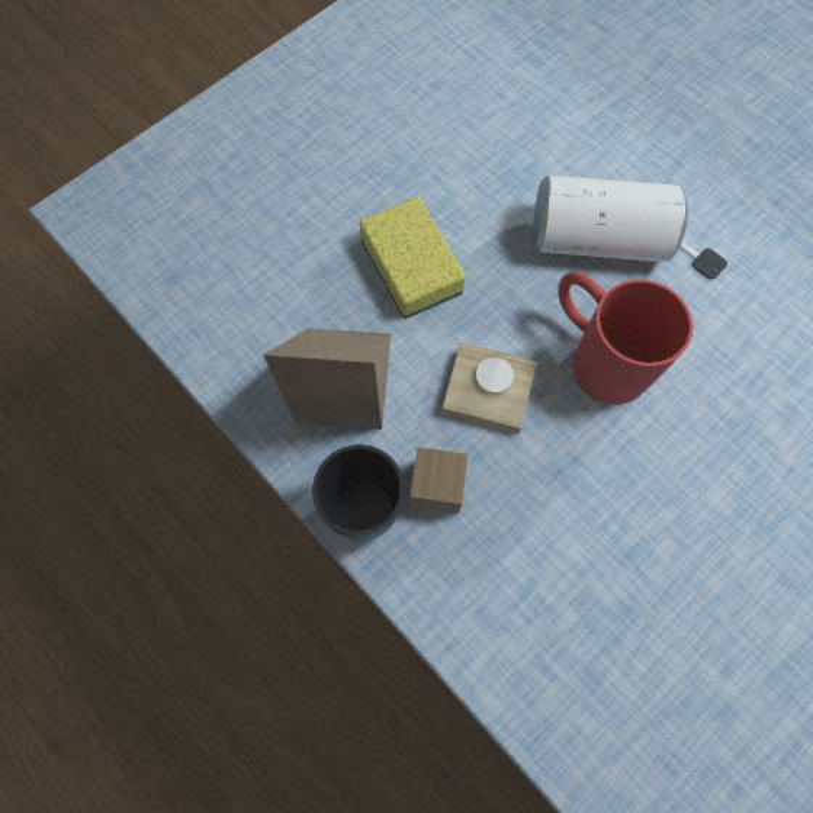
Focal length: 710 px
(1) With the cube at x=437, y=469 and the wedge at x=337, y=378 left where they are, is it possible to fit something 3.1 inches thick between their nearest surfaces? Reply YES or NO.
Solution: NO
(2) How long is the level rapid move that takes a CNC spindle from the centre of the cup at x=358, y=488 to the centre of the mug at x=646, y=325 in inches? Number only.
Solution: 9.7
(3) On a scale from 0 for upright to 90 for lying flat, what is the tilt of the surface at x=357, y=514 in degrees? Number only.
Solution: 90
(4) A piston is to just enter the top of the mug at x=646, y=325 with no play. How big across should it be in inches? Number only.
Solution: 2.6
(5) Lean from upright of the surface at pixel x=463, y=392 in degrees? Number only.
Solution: 90
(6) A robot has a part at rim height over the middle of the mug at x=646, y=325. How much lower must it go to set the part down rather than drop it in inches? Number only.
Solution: 3.3
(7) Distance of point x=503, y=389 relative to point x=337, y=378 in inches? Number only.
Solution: 6.2
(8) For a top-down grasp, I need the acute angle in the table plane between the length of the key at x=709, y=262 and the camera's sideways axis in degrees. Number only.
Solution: 44
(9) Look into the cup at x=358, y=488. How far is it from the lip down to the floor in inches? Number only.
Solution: 2.9
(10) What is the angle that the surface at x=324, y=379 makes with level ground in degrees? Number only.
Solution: 90
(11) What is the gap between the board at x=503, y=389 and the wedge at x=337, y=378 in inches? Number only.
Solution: 1.9
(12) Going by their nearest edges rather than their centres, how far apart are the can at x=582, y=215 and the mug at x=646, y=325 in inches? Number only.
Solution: 1.7
